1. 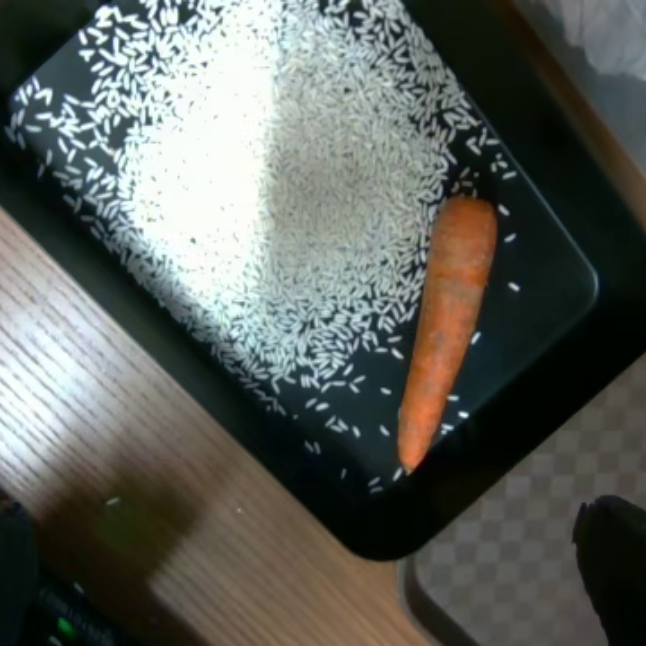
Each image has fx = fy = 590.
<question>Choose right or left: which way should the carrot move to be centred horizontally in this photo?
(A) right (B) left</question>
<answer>B</answer>
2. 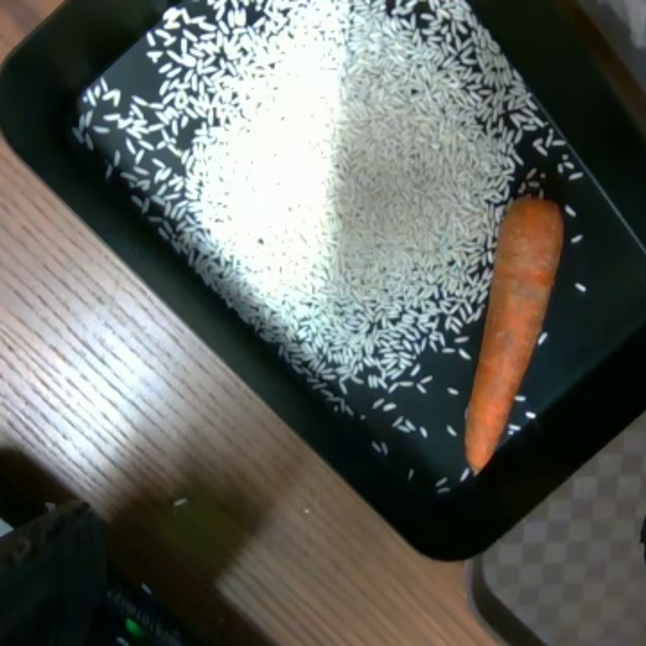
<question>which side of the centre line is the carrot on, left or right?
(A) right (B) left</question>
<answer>A</answer>
